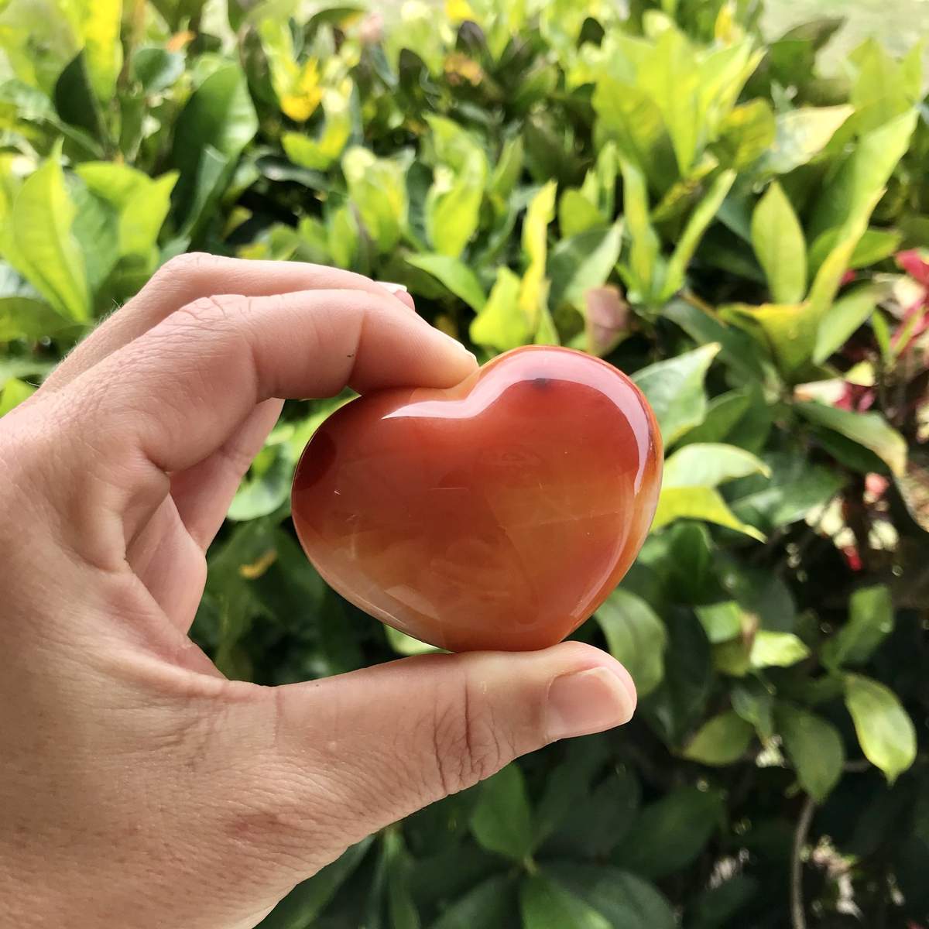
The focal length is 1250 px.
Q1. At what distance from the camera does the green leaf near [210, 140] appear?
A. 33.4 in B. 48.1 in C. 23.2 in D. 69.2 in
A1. C

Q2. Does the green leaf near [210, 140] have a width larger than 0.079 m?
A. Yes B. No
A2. B

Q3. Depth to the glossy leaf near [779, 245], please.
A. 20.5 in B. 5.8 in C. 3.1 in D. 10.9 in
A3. A

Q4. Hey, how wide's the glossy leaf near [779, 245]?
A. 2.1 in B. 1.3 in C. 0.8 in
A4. C

